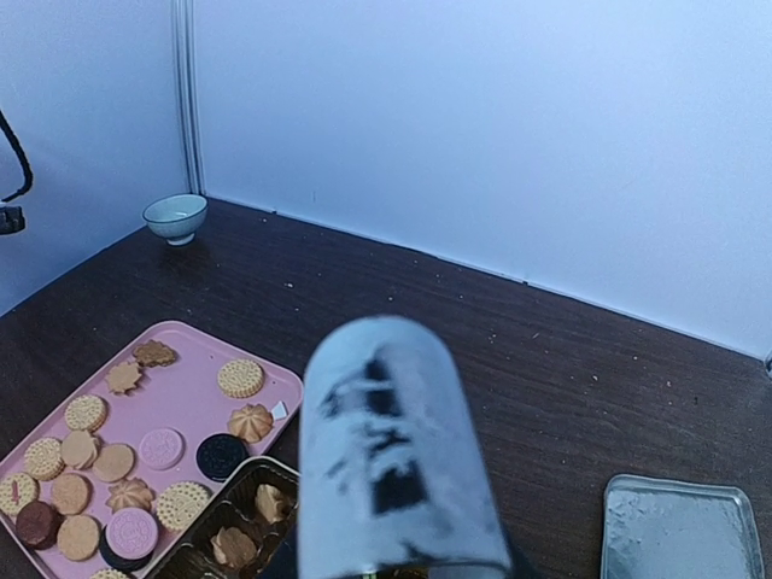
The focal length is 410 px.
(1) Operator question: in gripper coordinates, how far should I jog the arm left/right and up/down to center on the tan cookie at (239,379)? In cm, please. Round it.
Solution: It's 16cm to the left and 15cm down.
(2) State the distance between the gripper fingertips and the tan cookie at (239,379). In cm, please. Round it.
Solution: 34cm away.
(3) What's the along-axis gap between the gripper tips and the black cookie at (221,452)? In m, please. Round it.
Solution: 0.17m from the fingertips.
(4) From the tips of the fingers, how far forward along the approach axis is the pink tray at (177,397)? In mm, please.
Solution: The pink tray at (177,397) is 228mm ahead.
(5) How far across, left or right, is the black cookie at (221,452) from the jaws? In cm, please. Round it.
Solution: Probably 15cm to the left.
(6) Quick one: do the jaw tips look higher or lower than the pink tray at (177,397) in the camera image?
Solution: In the camera image, the jaw tips appear lower than the pink tray at (177,397).
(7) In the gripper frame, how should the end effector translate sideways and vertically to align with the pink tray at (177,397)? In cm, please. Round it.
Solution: It's 22cm to the left and 16cm down in the gripper's frame.
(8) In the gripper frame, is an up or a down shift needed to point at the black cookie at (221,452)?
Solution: The gripper should go down.
